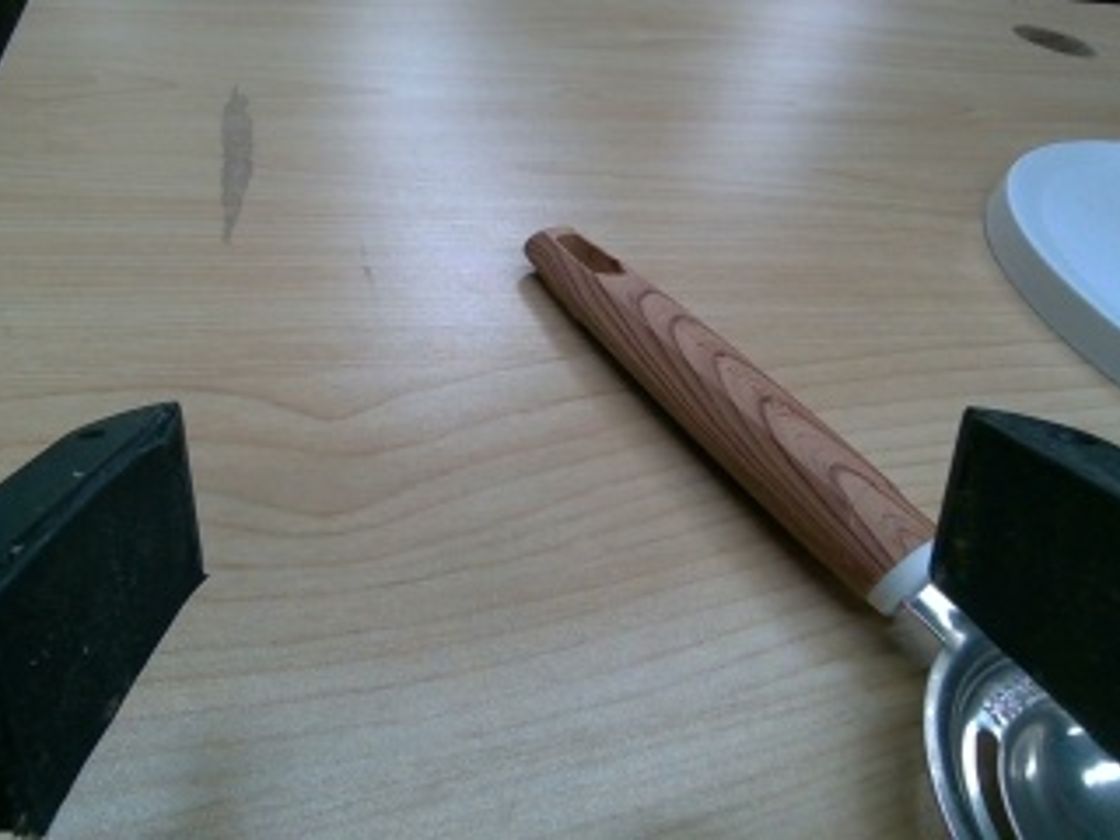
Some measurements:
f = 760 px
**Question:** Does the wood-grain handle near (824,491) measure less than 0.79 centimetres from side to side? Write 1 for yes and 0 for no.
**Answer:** 0

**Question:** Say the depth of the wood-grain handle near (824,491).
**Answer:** Roughly 0.141 metres from the viewpoint.

